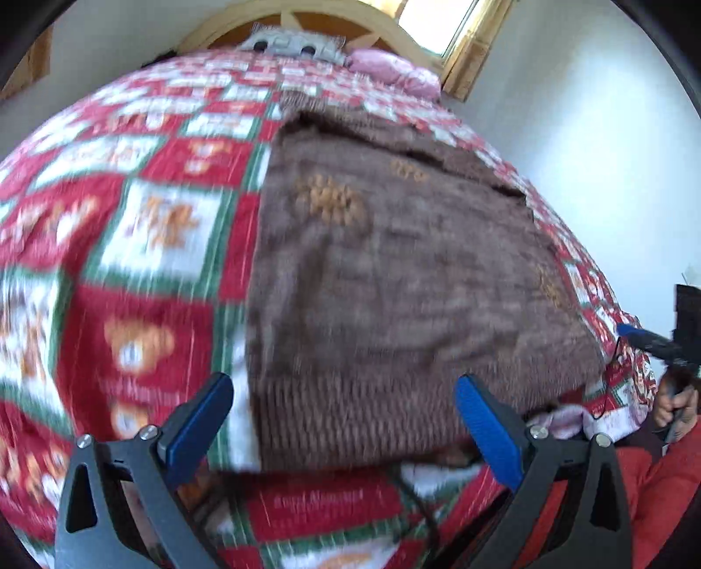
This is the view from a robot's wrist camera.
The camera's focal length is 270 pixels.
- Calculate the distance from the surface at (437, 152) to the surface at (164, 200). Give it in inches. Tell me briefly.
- The surface at (437, 152) and the surface at (164, 200) sit about 16 inches from each other.
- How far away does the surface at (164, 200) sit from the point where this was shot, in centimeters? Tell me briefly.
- The surface at (164, 200) lies at roughly 14 centimeters from the camera.
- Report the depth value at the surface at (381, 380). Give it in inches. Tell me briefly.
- Seen from the camera, the surface at (381, 380) lies at a depth of 5 inches.
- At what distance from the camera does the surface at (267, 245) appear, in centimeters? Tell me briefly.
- The surface at (267, 245) has a depth from the camera of 15 centimeters.
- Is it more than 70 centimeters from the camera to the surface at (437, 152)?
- No
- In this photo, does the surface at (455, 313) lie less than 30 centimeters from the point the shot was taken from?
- Yes
